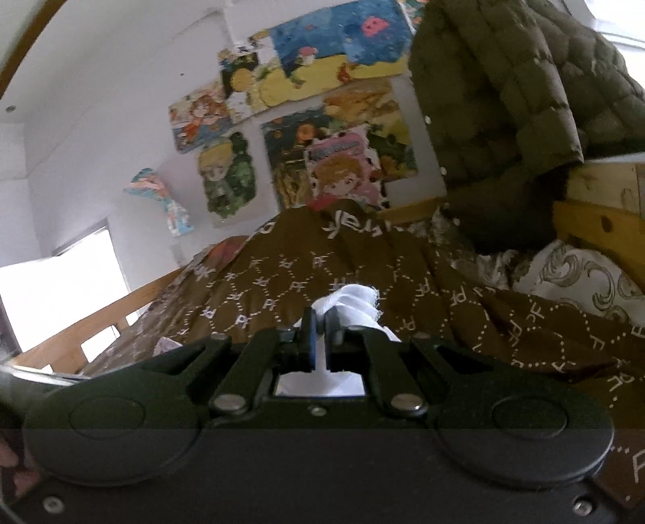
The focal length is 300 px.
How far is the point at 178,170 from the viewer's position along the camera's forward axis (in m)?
1.112

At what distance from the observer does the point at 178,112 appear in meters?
1.069

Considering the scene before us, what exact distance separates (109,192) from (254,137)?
859 mm

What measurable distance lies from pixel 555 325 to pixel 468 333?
115mm

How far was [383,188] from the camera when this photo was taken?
3.196 feet

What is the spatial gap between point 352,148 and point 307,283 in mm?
595

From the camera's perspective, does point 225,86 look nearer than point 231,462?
No

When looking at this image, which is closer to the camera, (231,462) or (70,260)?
(231,462)

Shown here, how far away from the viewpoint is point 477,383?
61mm

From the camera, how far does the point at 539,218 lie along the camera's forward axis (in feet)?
1.392

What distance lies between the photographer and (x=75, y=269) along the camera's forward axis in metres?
1.368

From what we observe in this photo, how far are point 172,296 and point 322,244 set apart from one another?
0.561m

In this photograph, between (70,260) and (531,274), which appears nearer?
(531,274)

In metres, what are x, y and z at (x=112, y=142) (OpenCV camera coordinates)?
(-1.086, -0.582, 1.165)

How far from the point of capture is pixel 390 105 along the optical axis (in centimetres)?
91.3

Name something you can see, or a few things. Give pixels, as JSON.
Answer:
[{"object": "white cloth", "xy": [351, 302]}]

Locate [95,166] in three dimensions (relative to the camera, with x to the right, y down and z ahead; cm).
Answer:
(-124.1, -49.0, 121.0)

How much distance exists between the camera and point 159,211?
1.162m
